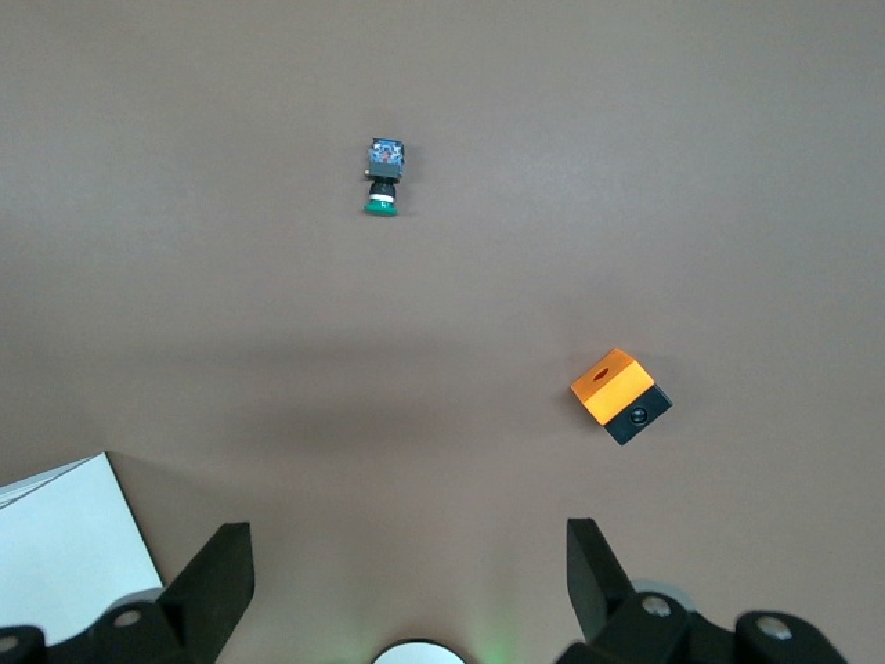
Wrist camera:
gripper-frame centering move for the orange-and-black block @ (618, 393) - 19.7 centimetres right; 4.9 centimetres down
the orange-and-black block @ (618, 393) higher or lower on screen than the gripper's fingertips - higher
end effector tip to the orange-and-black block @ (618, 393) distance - 44.4 centimetres
